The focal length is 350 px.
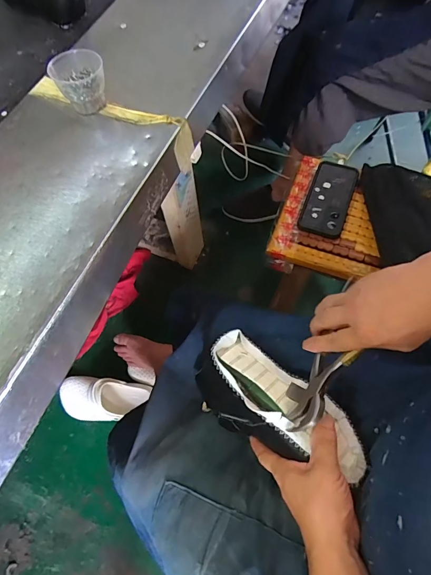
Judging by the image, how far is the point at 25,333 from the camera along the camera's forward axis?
33.6cm

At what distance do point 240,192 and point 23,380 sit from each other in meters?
1.05

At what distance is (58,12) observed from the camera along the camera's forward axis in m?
0.58

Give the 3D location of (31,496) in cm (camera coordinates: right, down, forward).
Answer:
(-47.9, 54.6, 90.9)

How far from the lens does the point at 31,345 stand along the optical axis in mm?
329

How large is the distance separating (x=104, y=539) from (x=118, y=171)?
88.4 cm

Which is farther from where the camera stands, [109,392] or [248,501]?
[109,392]

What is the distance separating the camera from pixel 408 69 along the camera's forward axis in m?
0.75

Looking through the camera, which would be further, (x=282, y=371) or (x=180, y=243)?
(x=180, y=243)

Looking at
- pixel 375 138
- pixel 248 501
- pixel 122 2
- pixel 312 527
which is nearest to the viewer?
pixel 312 527

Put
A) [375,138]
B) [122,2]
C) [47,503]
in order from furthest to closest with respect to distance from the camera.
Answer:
[375,138] > [47,503] > [122,2]

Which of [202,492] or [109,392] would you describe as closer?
[202,492]

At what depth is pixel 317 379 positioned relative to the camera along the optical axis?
385 millimetres

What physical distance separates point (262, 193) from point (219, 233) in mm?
204

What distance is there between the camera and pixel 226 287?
1.17 meters

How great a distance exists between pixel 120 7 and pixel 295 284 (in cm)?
59.9

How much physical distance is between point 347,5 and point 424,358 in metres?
0.81

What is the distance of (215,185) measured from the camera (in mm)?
1261

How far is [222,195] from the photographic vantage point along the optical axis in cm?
126.9

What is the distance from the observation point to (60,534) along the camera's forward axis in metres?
0.87

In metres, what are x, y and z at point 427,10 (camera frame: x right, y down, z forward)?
(0.422, -0.550, 0.693)

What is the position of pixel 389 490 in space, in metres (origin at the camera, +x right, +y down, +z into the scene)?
(0.160, 0.188, 0.322)

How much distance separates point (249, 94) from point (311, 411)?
3.973ft
